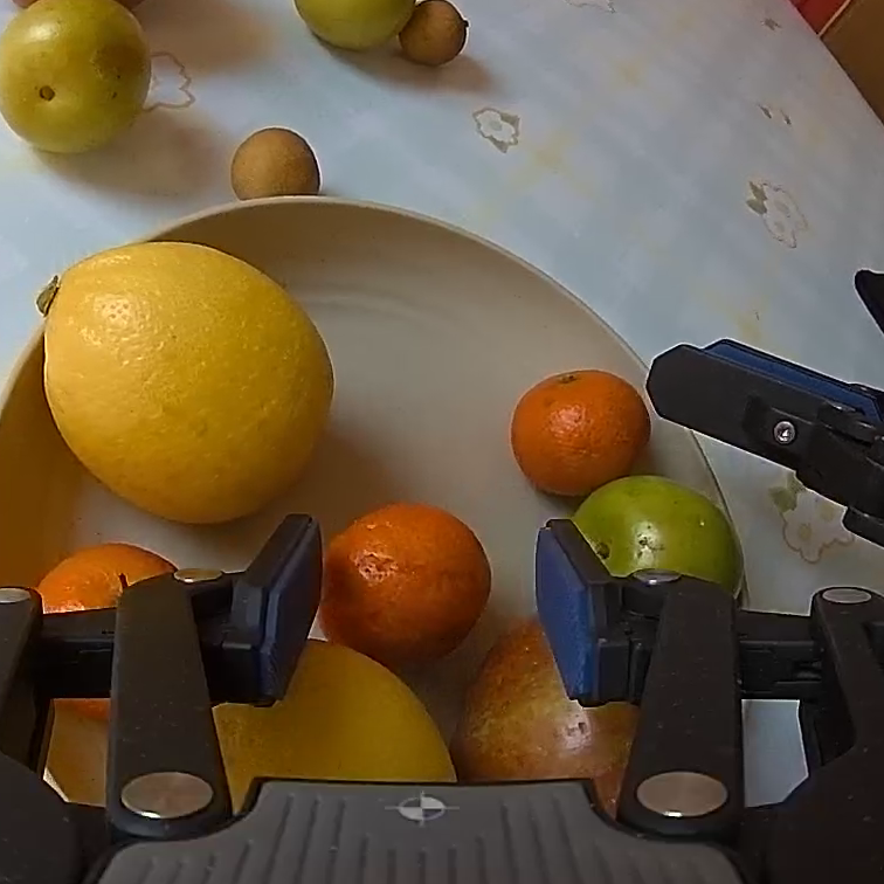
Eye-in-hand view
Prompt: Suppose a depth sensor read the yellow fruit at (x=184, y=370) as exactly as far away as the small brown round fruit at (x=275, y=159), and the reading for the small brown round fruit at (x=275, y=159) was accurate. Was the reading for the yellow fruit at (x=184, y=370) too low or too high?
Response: too high

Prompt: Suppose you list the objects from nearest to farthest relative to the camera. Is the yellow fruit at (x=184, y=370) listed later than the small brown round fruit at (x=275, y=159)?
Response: no

